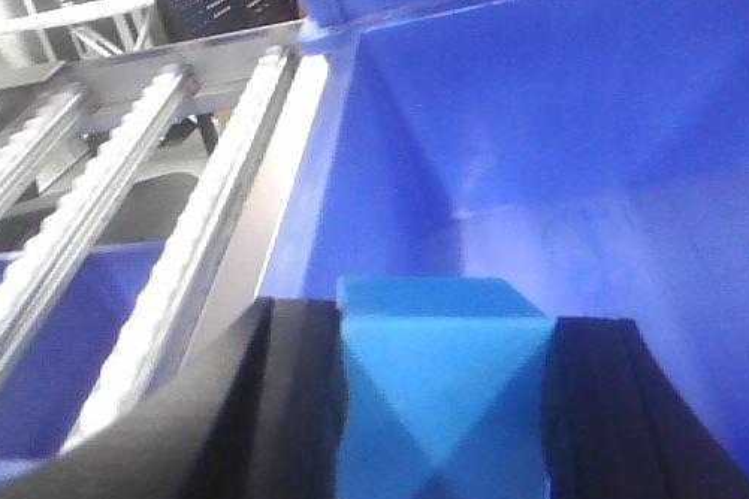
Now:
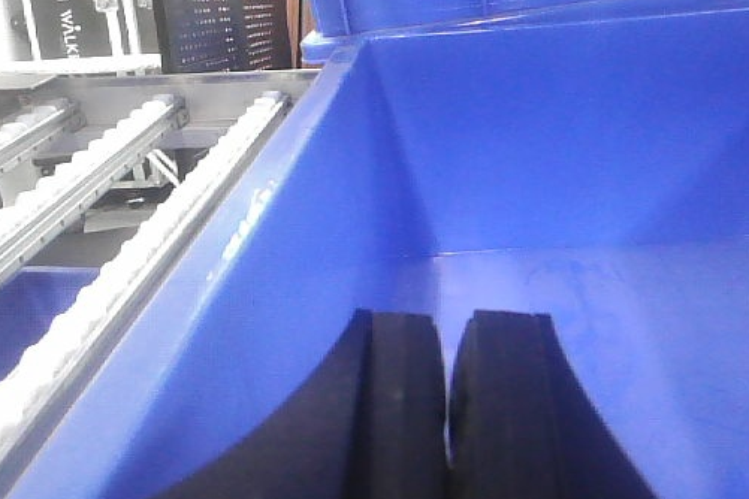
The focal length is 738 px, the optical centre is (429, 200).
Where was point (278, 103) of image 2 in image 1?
[282, 59]
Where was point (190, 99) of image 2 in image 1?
[196, 65]
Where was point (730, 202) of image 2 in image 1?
[730, 133]
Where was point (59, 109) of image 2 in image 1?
[74, 95]
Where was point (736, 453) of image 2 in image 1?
[744, 393]
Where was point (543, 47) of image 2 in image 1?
[532, 15]
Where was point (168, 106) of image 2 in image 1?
[177, 77]
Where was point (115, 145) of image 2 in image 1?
[136, 129]
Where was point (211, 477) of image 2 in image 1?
on the gripper
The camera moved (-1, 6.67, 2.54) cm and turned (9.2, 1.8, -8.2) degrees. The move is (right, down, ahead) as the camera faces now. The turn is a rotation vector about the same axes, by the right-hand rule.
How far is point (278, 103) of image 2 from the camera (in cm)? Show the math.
Match in image 1: (282, 59)
Lens distortion: small
Corrected for the turn = (282, 59) rotated by (-9.2, -1.8, 8.2) degrees = (274, 158)
Disparity in y = 158 - 103 = 55 px
Pixels from centre = 158 - 200 = -42 px
Depth = (focal length * move down - pixels from centre * move ahead) / disparity = (738 * 6.67 - (-42) * 2.54) / 55 = (4922.46 - (-106.68)) / 55 = 5029.14 / 55 = 91.4 cm
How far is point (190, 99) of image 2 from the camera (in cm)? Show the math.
Match in image 1: (196, 65)
Lens distortion: small
Corrected for the turn = (196, 65) rotated by (-9.2, -1.8, 8.2) degrees = (188, 151)
Disparity in y = 151 - 99 = 52 px
Pixels from centre = 151 - 200 = -49 px
Depth = (focal length * move down - pixels from centre * move ahead) / disparity = (738 * 6.67 - (-49) * 2.54) / 52 = (4922.46 - (-124.46)) / 52 = 5046.92 / 52 = 97.1 cm
